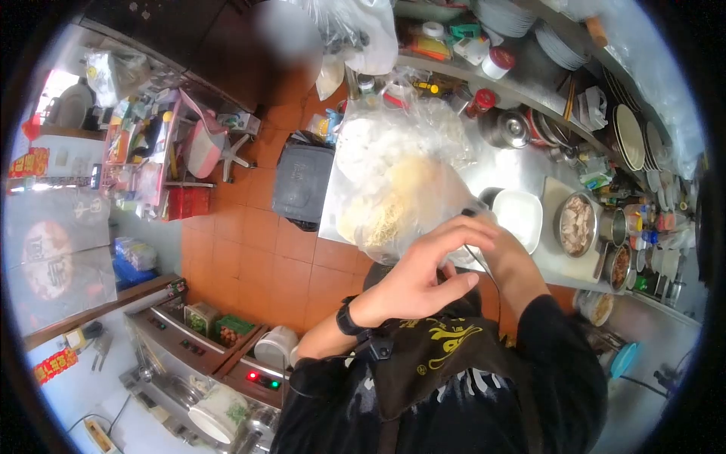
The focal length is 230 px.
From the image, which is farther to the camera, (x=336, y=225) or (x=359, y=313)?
(x=336, y=225)

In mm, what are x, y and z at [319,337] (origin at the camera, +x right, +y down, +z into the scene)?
(-71, 183, 358)

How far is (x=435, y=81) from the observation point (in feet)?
2.001

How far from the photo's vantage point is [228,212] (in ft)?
5.499

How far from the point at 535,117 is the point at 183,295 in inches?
114.01

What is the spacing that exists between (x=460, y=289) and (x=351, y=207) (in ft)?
1.628

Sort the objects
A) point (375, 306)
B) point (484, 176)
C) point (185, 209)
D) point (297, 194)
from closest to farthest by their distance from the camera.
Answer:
1. point (375, 306)
2. point (484, 176)
3. point (297, 194)
4. point (185, 209)

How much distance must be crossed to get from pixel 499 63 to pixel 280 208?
40.55 inches

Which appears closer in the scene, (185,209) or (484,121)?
(484,121)

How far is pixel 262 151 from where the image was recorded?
1548mm

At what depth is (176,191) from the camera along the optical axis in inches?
49.78

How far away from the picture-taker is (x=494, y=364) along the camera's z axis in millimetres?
198

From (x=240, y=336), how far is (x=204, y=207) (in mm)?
1089

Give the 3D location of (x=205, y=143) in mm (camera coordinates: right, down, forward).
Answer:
(-1020, -562, 1195)

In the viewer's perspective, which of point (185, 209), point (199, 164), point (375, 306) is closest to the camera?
point (375, 306)

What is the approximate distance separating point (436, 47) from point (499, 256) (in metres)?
0.470

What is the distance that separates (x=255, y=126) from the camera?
4.783 feet

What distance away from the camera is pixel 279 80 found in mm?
1423

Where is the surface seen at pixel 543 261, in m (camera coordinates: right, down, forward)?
(0.739, 0.130, 0.719)

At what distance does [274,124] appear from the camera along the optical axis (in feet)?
5.046

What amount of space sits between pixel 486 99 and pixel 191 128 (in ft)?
6.057

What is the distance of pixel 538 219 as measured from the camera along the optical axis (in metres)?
0.613
